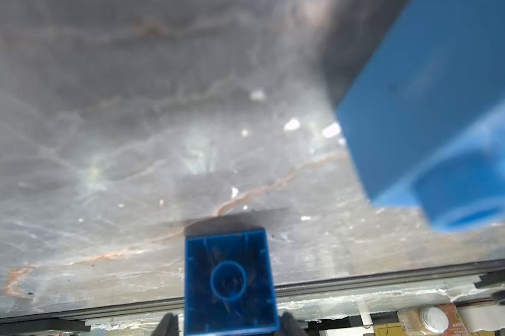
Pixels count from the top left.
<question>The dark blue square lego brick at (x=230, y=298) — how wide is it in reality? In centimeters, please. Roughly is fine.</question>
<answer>3 cm</answer>
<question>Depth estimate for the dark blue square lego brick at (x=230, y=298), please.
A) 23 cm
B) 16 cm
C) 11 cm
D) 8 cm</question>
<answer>D</answer>
